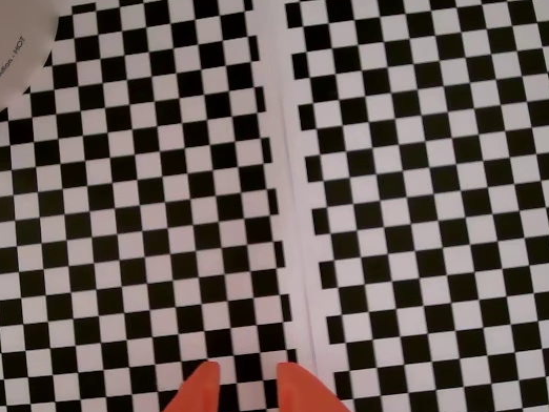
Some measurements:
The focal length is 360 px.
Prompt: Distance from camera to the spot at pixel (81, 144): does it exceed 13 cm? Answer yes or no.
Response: No.

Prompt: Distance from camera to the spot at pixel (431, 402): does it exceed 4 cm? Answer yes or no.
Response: Yes.

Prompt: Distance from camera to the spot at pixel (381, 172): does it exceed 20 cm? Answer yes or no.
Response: No.

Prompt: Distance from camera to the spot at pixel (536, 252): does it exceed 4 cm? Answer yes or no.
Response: Yes.

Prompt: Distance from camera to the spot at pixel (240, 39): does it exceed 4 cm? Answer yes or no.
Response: Yes.

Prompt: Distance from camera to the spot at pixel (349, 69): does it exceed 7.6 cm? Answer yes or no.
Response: Yes.

